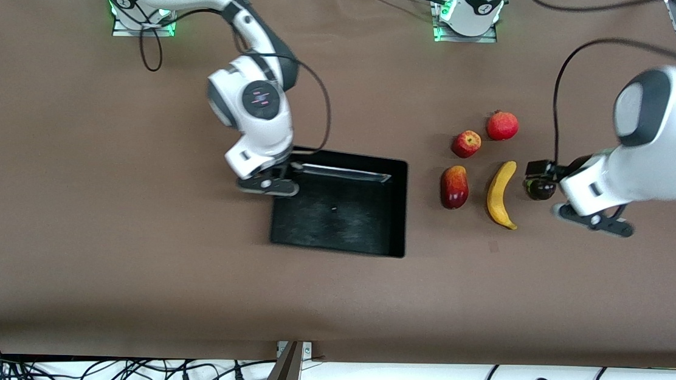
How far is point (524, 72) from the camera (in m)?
1.212
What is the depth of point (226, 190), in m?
1.089
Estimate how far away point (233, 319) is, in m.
0.988
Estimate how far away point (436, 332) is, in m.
0.977
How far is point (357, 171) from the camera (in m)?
1.066
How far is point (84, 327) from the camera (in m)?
0.980
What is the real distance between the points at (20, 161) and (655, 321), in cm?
173.0
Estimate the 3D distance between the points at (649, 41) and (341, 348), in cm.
134.0
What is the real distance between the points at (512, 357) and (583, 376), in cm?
17.0
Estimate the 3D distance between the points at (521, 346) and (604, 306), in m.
0.244
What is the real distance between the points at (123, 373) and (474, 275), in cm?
89.0
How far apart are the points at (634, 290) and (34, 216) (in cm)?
158.2
